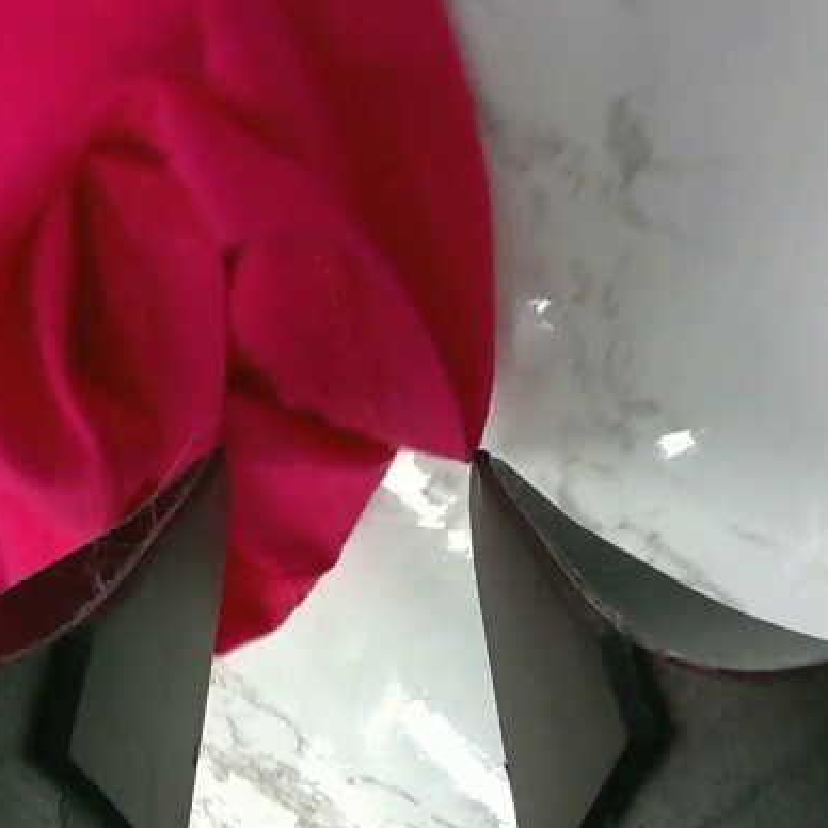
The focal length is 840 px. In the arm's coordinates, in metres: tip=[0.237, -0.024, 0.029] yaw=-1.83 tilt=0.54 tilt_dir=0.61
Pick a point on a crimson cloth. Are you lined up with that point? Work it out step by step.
Crimson cloth: pixel (86, 176)
Spot straight below the gripper: (367, 451)
Gap right in the picture ≈ -0.055 m
Gap up in the picture ≈ 0.045 m
Picture right, in the arm's axes = (cos(yaw), sin(yaw)) = (cos(-1.83), sin(-1.83)) = (-0.256, -0.967)
Picture up, in the arm's axes = (-sin(yaw), cos(yaw)) = (0.967, -0.256)
Move = gap right * picture right + gap up * picture up = -0.055 * (-0.256, -0.967) + 0.045 * (0.967, -0.256) = (0.058, 0.042) m
Target = tip + move = (0.237, -0.024) + (0.058, 0.042) = (0.295, 0.018) m
Length of the move = sqrt(0.058^2 + 0.042^2) = 0.072 m
Lined up (within 0.02 m)? 0.072 >= 0.02, so no
